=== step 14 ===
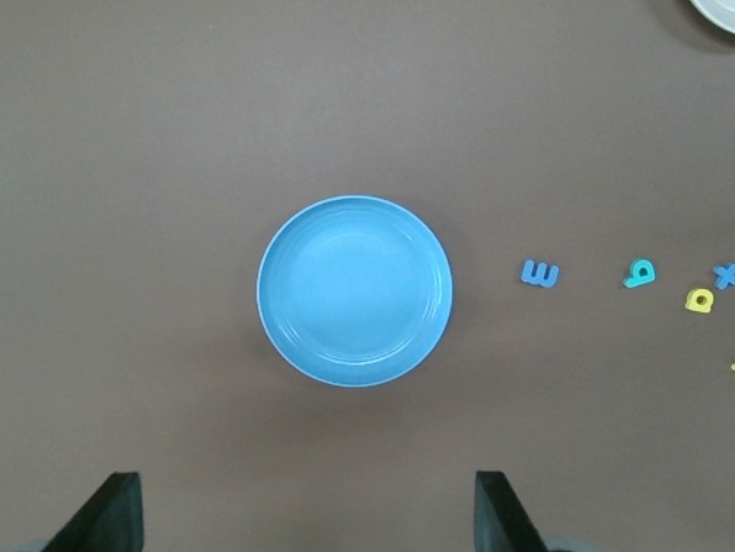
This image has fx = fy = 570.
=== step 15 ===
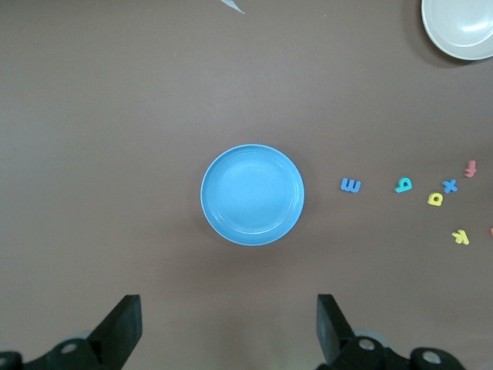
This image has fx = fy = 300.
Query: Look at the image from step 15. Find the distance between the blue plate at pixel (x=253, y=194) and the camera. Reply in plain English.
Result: Looks like 58.6 cm.
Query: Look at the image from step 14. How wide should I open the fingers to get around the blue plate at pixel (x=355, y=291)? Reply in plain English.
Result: I'd estimate 19.7 cm.
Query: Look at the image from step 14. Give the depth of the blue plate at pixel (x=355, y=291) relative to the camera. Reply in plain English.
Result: It's roughly 58.8 cm from the lens.
